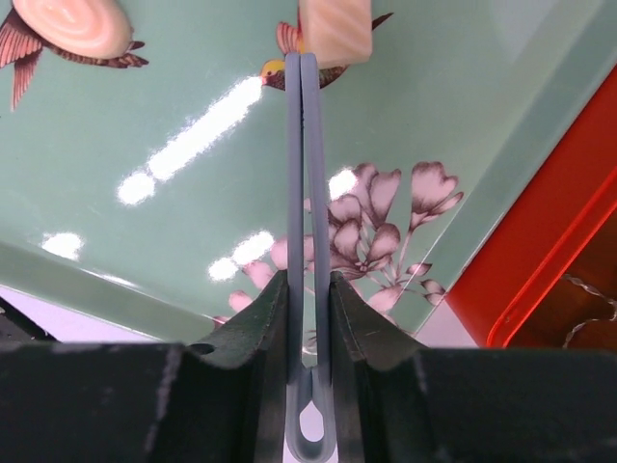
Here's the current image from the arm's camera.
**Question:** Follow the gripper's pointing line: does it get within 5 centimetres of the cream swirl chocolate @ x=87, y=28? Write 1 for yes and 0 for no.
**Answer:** 0

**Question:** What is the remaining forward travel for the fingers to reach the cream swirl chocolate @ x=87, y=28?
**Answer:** 2.4 inches.

